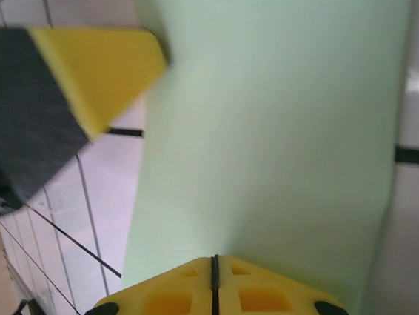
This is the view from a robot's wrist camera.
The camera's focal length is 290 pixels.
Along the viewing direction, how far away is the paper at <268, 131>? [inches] about 3in
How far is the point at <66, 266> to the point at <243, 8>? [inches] about 12in
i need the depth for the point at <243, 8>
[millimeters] about 84mm
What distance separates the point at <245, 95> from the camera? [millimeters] about 90mm
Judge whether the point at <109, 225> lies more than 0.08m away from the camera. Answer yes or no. yes
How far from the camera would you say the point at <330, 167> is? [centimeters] about 8cm
